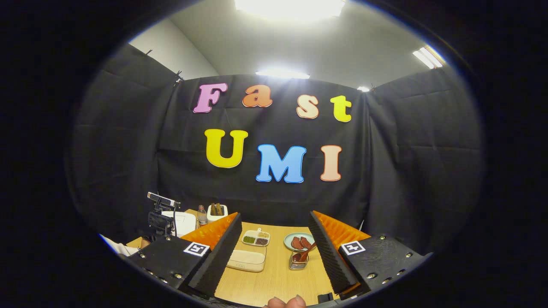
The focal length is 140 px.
[request] Find the depth of the spot at x=191, y=98. Report lengths in m.
[reply] 0.88 metres
[request] Find the depth of the spot at x=159, y=176. Report lengths in m.
[reply] 0.85 metres
[request] Find the depth of the spot at x=381, y=144. Report lengths in m.
[reply] 0.83 metres
[request] Find the depth of the spot at x=305, y=134. Report lengths in m.
[reply] 0.99 metres
